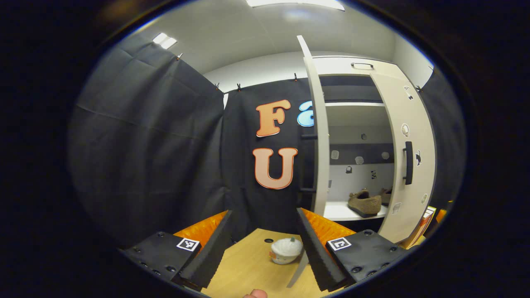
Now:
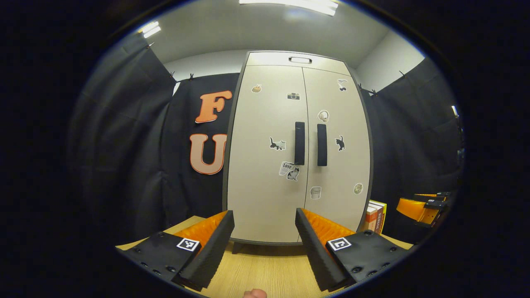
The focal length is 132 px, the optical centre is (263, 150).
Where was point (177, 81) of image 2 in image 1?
[224, 92]
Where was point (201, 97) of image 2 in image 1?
[257, 108]
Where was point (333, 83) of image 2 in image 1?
[402, 91]
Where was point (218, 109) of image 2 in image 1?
[279, 121]
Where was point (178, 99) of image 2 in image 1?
[231, 112]
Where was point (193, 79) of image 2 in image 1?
[242, 89]
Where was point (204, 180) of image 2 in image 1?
[270, 194]
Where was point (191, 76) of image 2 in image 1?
[239, 87]
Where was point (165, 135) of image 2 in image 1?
[225, 151]
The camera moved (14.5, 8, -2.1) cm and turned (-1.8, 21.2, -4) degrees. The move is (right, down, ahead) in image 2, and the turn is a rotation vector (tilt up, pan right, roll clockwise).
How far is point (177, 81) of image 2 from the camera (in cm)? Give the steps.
In image 1: (224, 92)
Lens distortion: too large to triangulate
Depth by eye ≈ 101.0 cm
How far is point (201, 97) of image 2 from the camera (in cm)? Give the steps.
In image 1: (257, 108)
Lens distortion: too large to triangulate
Depth by eye ≈ 98.7 cm
